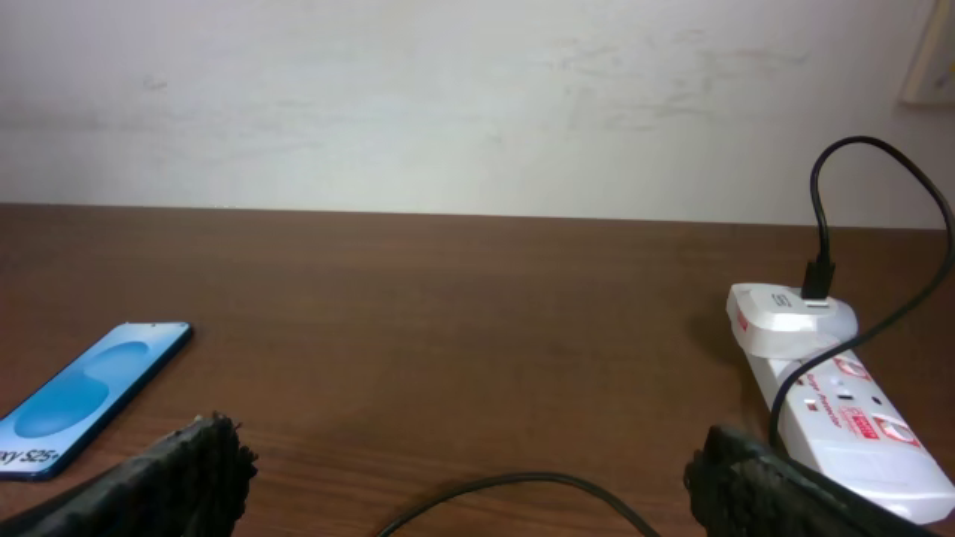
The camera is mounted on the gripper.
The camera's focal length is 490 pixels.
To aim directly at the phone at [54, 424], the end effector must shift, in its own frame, down.
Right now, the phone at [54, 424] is 38.3 centimeters from the gripper tips.
